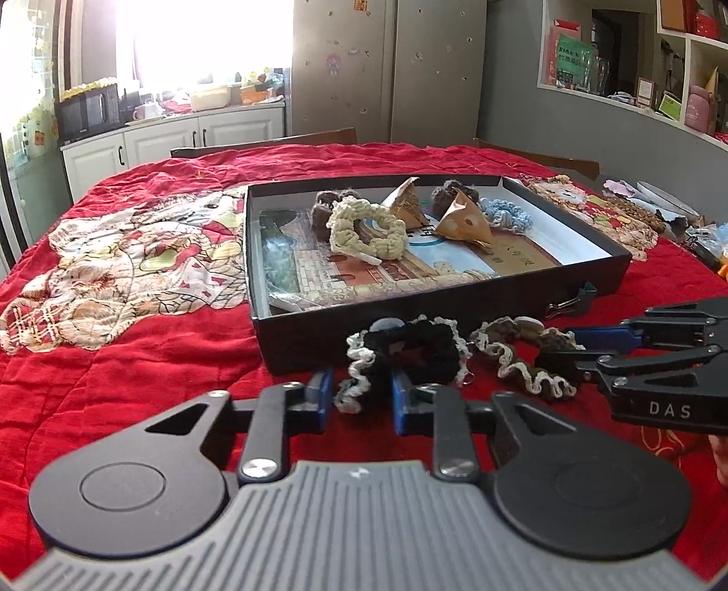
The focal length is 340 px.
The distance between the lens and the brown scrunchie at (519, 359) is 178 millimetres.
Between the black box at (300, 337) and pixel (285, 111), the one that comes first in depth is the black box at (300, 337).
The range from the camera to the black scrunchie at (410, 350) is 168 millimetres.
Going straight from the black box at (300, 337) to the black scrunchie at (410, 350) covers 55 millimetres.
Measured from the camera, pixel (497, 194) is 405 millimetres away.
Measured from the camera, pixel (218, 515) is 46 millimetres away.
